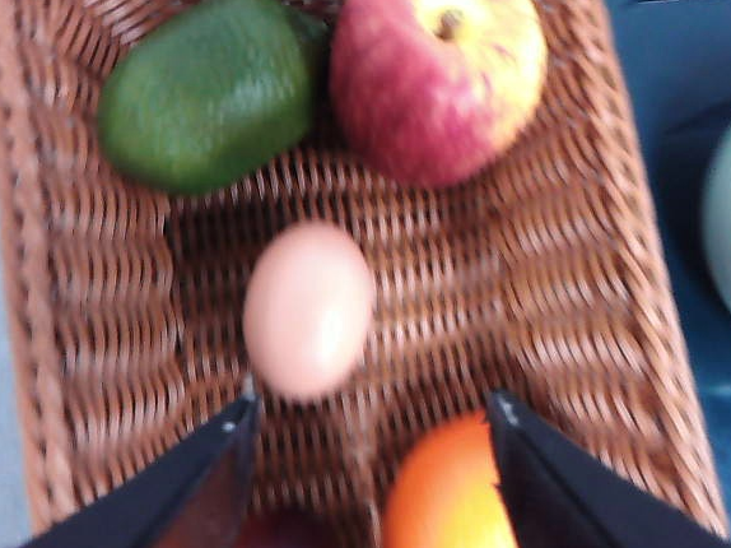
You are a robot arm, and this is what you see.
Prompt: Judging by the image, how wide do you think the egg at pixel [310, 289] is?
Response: 4.2 cm

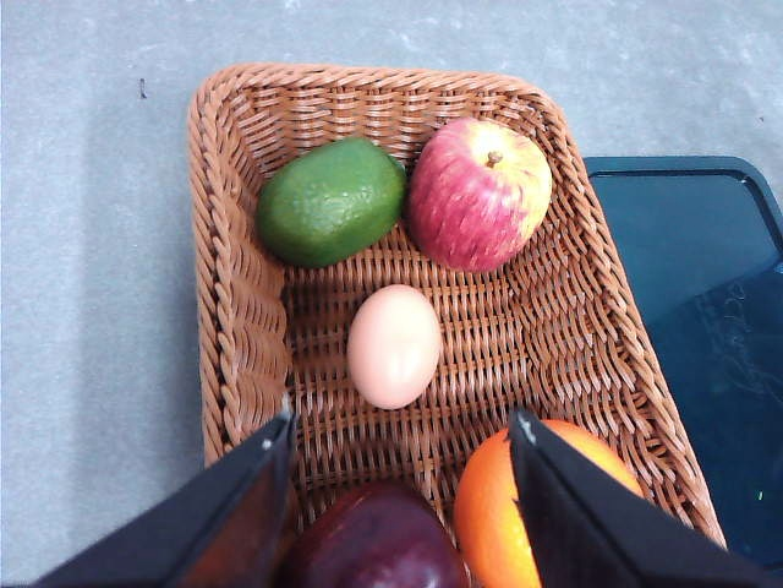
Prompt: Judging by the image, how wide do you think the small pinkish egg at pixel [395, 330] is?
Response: 4.3 cm

